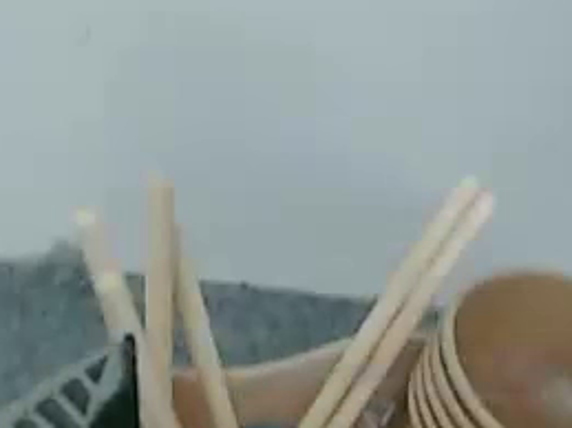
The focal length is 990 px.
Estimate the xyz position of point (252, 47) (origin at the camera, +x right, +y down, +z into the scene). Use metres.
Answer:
(-0.014, -0.071, 0.420)

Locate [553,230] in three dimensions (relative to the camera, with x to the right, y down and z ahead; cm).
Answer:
(13.2, 0.8, 49.9)

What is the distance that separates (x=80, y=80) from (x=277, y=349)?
15.3cm

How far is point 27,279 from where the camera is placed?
446 mm

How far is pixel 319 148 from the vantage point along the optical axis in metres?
0.460

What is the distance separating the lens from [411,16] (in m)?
0.416

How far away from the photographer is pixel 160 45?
415 mm

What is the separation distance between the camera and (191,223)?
48.3 centimetres

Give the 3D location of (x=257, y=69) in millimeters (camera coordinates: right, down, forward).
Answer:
(-12, -62, 428)

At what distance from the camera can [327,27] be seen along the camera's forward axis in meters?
0.416

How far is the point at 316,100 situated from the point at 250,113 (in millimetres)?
30

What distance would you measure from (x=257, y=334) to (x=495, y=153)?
0.140m

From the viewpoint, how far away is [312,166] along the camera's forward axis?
466 millimetres

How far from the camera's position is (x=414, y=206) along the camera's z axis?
487mm

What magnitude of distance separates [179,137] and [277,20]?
73mm

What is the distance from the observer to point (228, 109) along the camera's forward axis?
441 millimetres
